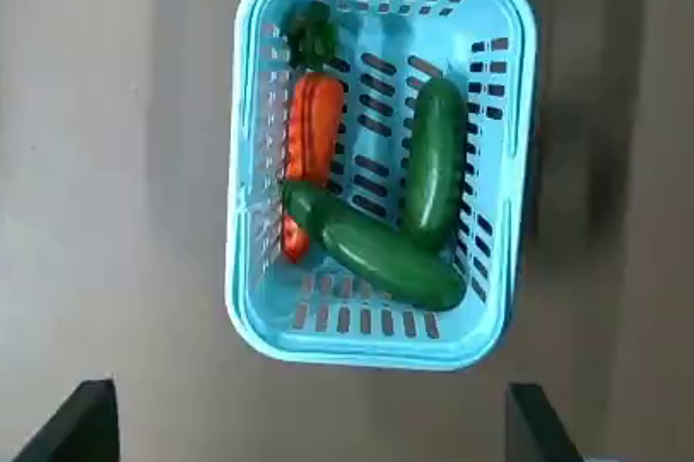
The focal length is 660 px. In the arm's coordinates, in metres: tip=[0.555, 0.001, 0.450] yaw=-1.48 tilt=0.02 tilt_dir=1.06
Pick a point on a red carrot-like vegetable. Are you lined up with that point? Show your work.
Red carrot-like vegetable: pixel (318, 93)
Spot straight below the gripper: (354, 166)
Error right in the picture ≈ -0.028 m
Error up in the picture ≈ 0.067 m
Picture right, in the arm's axes = (cos(yaw), sin(yaw)) = (cos(-1.48), sin(-1.48)) = (0.091, -0.996)
Picture up, in the arm's axes = (-sin(yaw), cos(yaw)) = (0.996, 0.091)
Move = error right * picture right + error up * picture up = -0.028 * (0.091, -0.996) + 0.067 * (0.996, 0.091) = (0.064, 0.034) m
Target = tip + move = (0.555, 0.001) + (0.064, 0.034) = (0.619, 0.035) m
Distance to move = sqrt(0.064^2 + 0.034^2) = 0.072 m
Lined up (within 0.02 m)? 0.072 >= 0.02, so no
